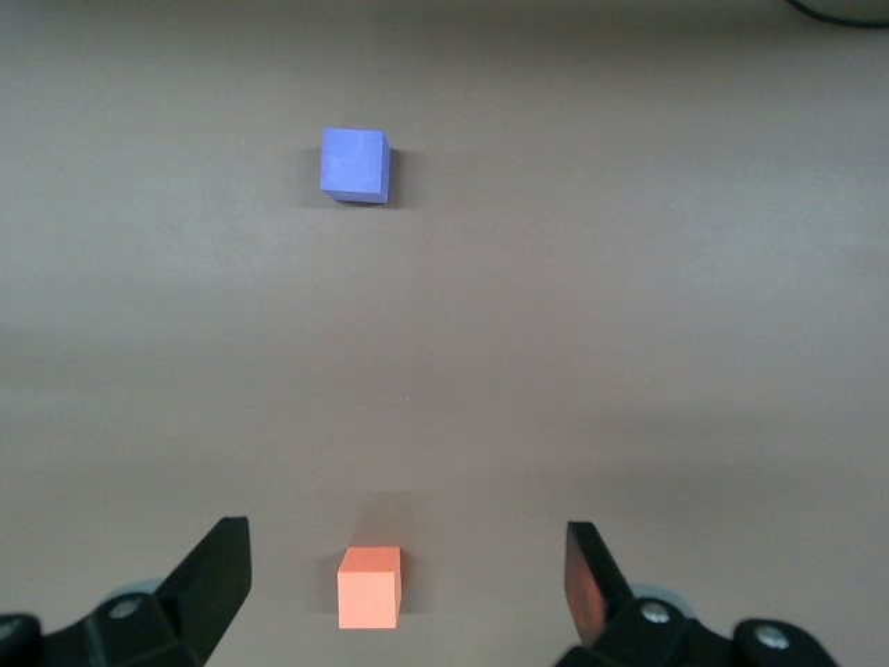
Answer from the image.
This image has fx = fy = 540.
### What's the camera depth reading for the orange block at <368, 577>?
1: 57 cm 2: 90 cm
1

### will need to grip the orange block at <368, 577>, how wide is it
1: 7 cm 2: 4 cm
1

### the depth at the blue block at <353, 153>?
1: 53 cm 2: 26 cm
1

